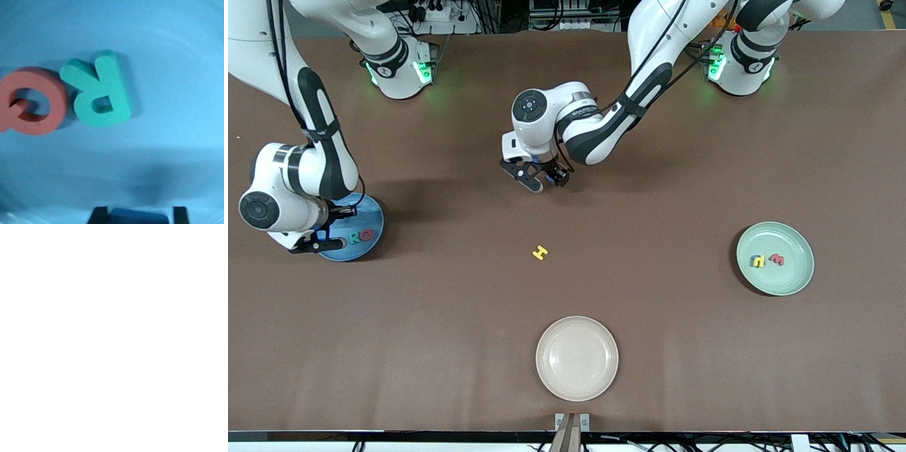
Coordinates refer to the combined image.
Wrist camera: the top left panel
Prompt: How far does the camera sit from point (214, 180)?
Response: The z-distance from the camera to point (214, 180) is 0.165 meters.

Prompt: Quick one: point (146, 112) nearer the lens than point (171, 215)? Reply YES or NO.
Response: YES

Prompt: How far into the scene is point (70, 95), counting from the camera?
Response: The depth of point (70, 95) is 0.147 meters.

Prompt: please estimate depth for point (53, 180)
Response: In this image, the depth of point (53, 180) is roughly 0.172 meters.

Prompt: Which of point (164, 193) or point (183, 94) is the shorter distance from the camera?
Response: Looking at point (164, 193) and point (183, 94), what sits nearer the lens is point (183, 94).

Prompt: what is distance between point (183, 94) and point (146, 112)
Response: Point (183, 94) and point (146, 112) are 0.020 meters apart.

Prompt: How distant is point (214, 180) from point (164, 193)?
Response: The segment joining point (164, 193) and point (214, 180) has a length of 0.030 meters.

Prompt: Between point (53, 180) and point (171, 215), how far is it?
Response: The actual distance between point (171, 215) and point (53, 180) is close to 0.072 meters.

